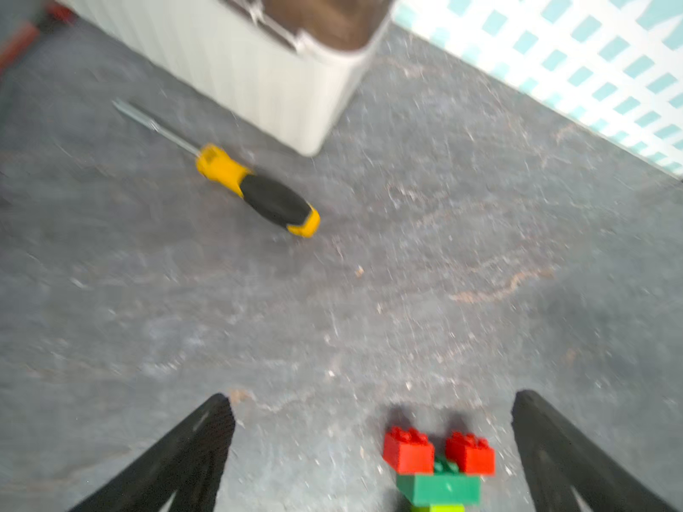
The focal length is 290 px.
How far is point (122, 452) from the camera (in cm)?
19.0
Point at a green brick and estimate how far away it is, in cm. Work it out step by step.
Pixel: (446, 487)
Opposite edges: (396, 483), (480, 480)
Span in pixels = √((480 − 396)² + (483 − 480)²) = 84 px
Physical span ≈ 7.1 cm
Distance = focal length × physical span ÷ span in pixels = 290 × 7.1 ÷ 84 = 24.5 cm
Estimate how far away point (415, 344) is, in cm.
28.6
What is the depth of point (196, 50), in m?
0.22
